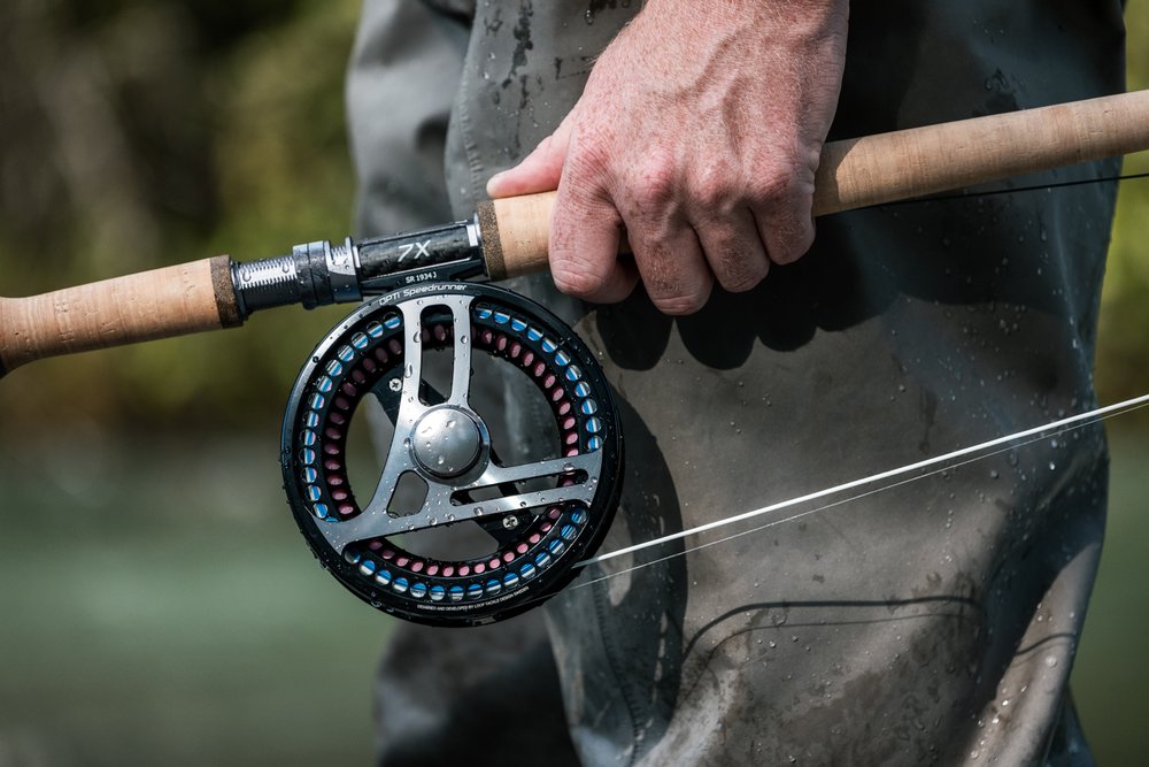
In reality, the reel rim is 4.3 in wide.
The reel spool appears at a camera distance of 24.5 in.
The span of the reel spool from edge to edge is 4.3 in.
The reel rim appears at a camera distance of 24.5 in.
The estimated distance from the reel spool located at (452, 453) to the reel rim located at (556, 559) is 1.8 in.
